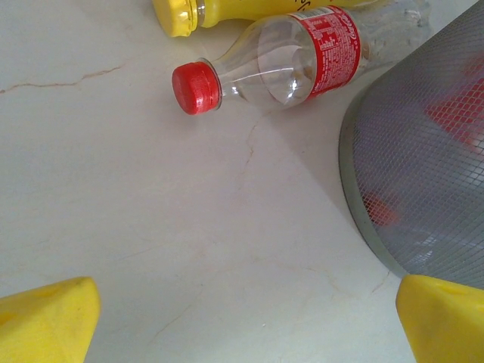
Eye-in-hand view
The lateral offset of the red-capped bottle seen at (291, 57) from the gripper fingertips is 2.9 centimeters right.
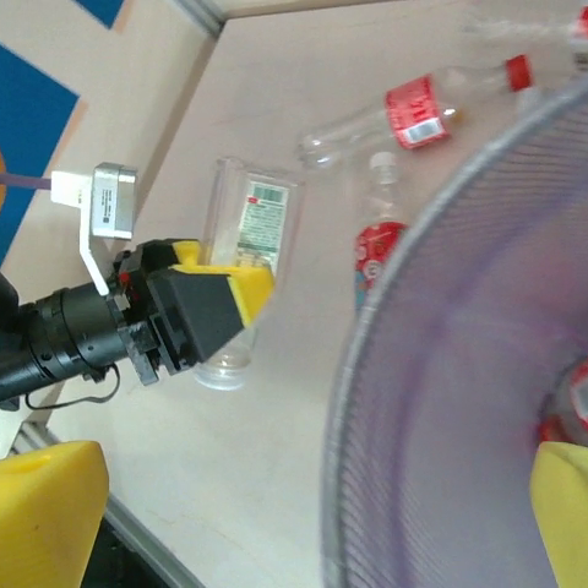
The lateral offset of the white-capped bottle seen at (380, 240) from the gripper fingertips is 5.7 centimeters right.
